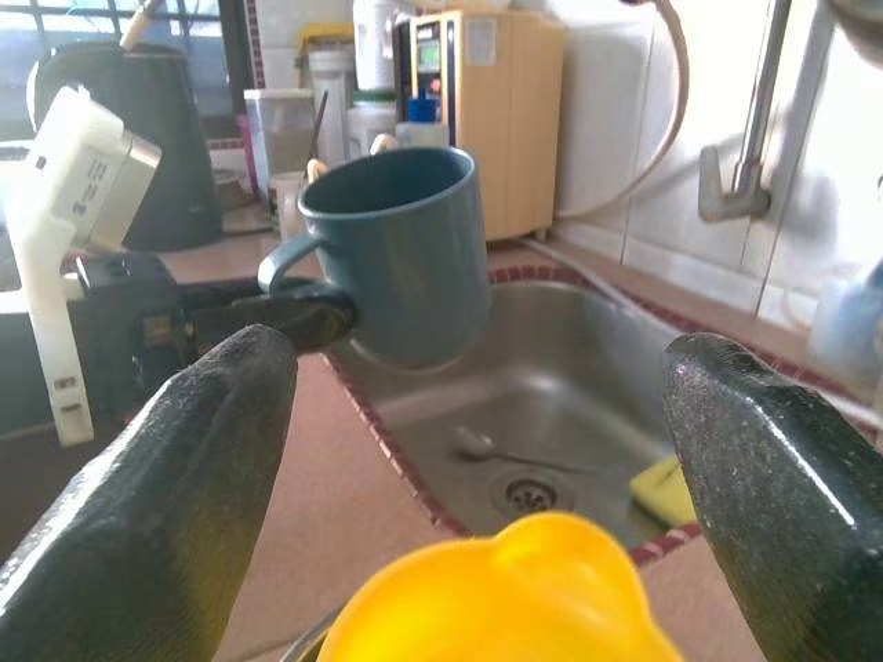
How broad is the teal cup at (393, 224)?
It's about 101 mm across.
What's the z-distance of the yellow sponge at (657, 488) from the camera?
Its depth is about 521 mm.
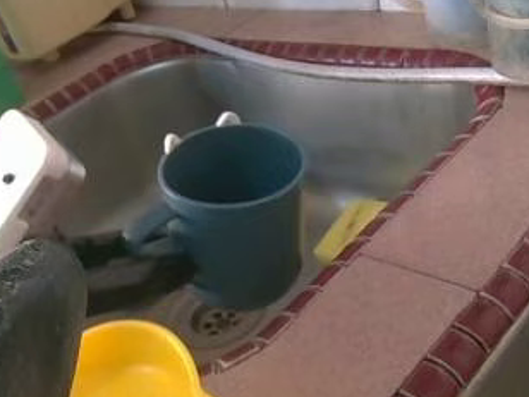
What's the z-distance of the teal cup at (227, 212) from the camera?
Its depth is about 362 mm.
